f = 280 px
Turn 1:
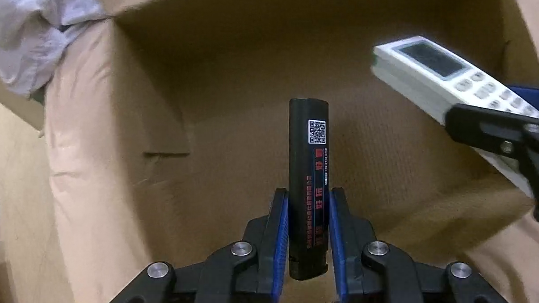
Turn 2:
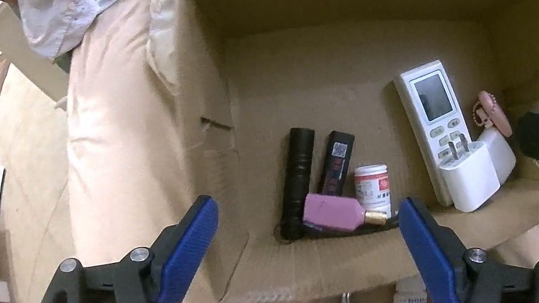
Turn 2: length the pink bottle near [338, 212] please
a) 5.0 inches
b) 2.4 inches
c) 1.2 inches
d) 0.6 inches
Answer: b
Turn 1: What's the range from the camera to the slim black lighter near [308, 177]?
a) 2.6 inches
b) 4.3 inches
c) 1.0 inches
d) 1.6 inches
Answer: b
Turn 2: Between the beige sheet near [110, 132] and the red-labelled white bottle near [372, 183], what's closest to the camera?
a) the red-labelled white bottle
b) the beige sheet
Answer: a
